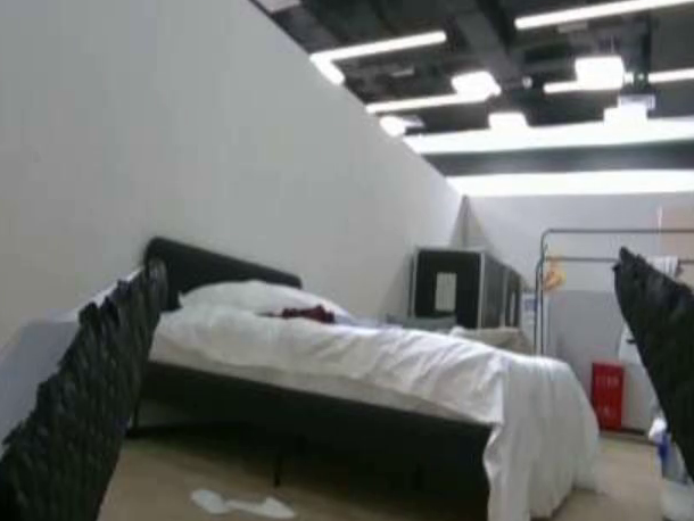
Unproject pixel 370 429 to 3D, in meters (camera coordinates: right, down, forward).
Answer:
(0.095, 0.505, 2.185)

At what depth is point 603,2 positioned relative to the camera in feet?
19.187

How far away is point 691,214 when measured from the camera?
523.9cm

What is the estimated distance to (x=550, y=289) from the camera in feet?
14.781

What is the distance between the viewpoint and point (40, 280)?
248.7cm

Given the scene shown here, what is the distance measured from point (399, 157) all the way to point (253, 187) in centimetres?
220.1

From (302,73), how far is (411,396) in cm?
254.9

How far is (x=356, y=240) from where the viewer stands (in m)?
4.827

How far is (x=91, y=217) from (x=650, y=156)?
7.348 meters

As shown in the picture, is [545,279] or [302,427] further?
[545,279]

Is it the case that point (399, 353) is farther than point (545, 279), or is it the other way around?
point (545, 279)

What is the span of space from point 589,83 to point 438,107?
221.0 centimetres

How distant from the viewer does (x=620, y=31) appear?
21.342 ft

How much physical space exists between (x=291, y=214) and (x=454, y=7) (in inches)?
126.97

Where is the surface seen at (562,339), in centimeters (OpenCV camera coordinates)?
(233.3, 64.0, 590.9)

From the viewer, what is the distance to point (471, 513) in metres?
2.295

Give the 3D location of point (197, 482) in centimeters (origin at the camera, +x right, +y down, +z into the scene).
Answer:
(-62.2, 69.6, 227.9)

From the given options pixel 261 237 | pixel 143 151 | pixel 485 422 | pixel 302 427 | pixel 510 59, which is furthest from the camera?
pixel 510 59

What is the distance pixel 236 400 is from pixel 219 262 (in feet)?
3.156

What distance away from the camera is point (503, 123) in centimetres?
849.2

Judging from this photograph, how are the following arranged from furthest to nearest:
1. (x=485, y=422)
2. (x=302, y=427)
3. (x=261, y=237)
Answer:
(x=261, y=237), (x=302, y=427), (x=485, y=422)

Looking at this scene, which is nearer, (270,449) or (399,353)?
(399,353)

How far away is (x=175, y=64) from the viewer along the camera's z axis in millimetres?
3141
